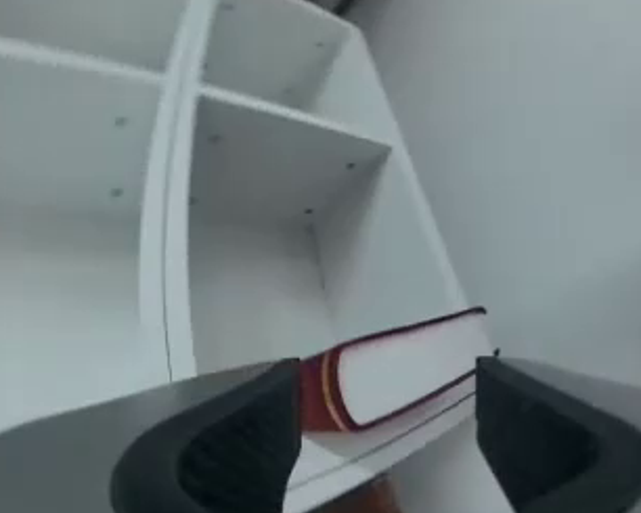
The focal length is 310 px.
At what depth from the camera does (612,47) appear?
0.361 meters

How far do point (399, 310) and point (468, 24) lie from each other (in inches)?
31.39

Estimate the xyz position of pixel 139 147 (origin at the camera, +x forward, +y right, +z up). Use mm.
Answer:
(326, -205, 112)

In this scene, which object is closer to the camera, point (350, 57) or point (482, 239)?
point (350, 57)

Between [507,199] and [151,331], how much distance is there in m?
0.662

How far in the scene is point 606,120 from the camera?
15.73 inches

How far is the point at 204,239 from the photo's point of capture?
0.491m

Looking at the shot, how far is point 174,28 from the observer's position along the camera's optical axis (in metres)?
0.465

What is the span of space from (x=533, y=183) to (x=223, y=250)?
601 millimetres

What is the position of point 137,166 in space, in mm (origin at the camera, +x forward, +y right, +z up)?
(353, -220, 98)

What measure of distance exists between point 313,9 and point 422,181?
1.666 ft

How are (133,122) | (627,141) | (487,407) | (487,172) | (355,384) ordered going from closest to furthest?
(487,407) → (355,384) → (133,122) → (627,141) → (487,172)

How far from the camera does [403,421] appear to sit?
0.243 meters

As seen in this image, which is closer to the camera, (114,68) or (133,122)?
(114,68)

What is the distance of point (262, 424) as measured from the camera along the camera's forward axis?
0.078m

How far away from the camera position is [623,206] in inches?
15.47

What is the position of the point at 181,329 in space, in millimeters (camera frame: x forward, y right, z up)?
(203, -89, -48)

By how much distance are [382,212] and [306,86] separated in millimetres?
379

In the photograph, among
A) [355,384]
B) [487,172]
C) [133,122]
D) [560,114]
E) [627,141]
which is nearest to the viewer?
[355,384]

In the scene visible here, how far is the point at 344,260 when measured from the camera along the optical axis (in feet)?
1.660

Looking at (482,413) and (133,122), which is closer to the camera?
(482,413)

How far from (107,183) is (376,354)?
1.248 feet

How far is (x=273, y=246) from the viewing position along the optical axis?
546 millimetres
